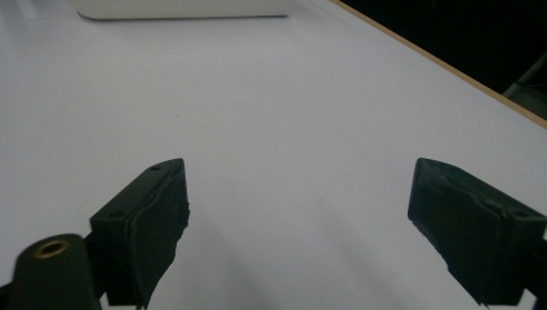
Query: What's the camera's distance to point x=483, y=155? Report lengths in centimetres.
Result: 26.5 cm
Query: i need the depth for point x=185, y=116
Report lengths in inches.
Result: 8.2 in
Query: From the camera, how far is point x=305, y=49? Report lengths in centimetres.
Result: 34.0 cm
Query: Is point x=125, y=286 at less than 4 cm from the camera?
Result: no
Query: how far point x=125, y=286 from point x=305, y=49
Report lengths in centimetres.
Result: 32.6 cm
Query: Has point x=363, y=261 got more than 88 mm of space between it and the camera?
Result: yes
